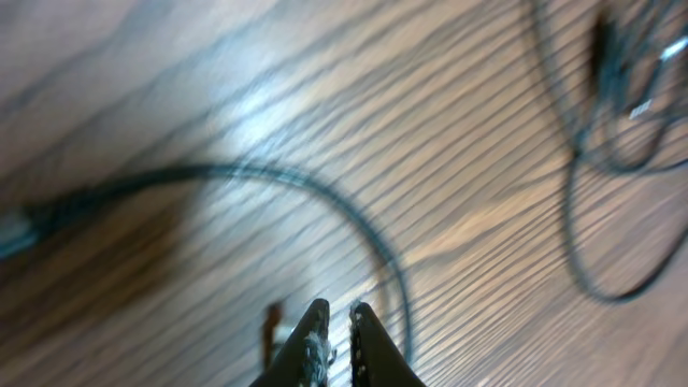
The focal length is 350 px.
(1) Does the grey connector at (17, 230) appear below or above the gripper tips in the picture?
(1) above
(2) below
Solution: (1)
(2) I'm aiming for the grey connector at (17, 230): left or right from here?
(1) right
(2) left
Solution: (2)
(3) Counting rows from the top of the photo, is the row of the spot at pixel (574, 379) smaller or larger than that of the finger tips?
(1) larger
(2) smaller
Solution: (1)
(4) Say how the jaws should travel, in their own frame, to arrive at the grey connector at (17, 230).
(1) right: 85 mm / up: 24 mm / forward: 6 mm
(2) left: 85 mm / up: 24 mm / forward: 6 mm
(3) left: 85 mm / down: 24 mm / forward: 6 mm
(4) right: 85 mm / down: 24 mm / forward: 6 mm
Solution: (2)
